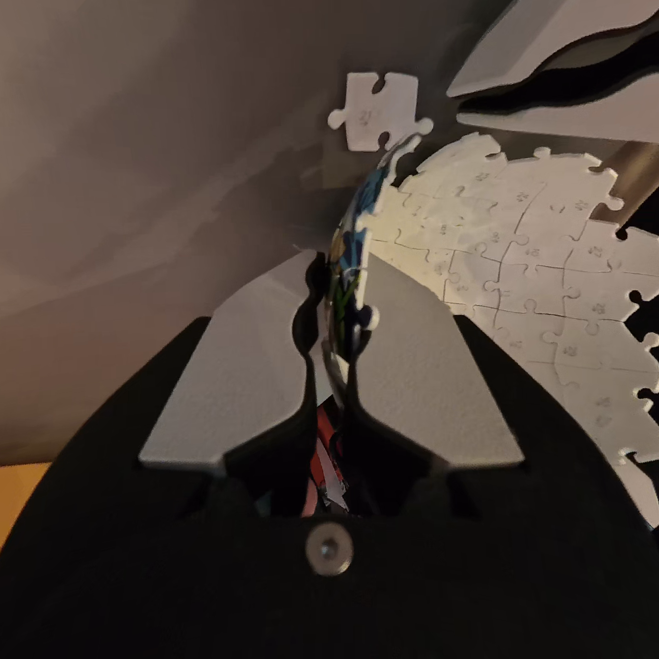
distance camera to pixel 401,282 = 105 mm
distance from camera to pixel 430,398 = 75 mm
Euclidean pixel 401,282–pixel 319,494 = 337 mm
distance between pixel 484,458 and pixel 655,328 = 292 mm
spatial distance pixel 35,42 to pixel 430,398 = 110 mm
